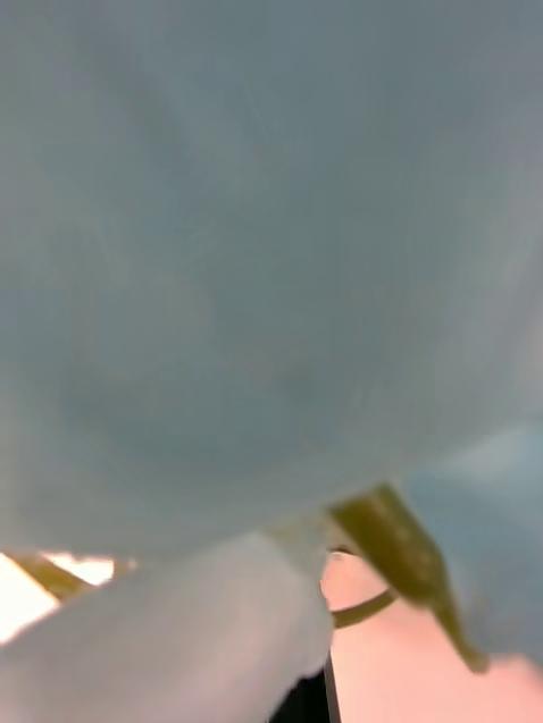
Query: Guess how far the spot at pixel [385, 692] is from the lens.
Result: Maybe 29.5 cm.
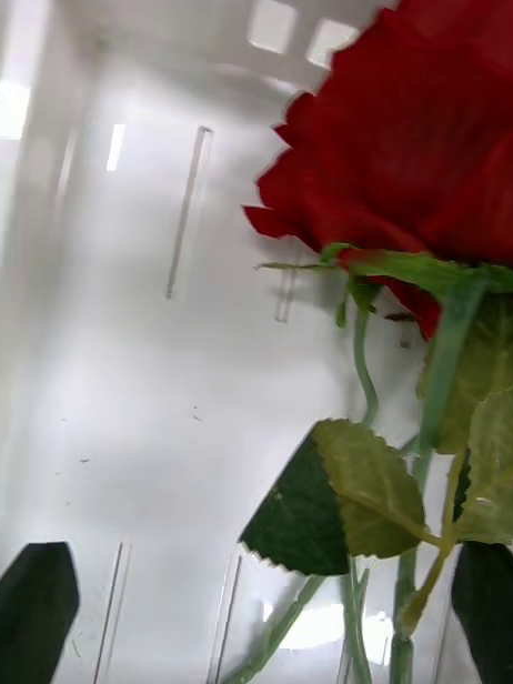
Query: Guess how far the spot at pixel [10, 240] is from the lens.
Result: Maybe 14.6 cm.
